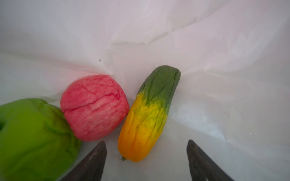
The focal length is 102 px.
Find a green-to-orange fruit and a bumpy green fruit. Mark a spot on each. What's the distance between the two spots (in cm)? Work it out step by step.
Green-to-orange fruit: at (146, 119), depth ≈ 11.0 cm
Bumpy green fruit: at (31, 137), depth ≈ 8.3 cm
Difference in the image plane ≈ 9.4 cm
Depth difference = 11.0 - 8.3 = 2.7 cm
Straight-line distance = √(difference in the image plane² + depth difference²) = √(9.4² + 2.7²) = 9.8 cm
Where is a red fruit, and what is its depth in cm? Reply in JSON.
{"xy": [93, 108], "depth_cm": 10.7}
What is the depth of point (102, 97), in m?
0.11
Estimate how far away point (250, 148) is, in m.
0.14
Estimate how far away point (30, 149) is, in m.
0.08
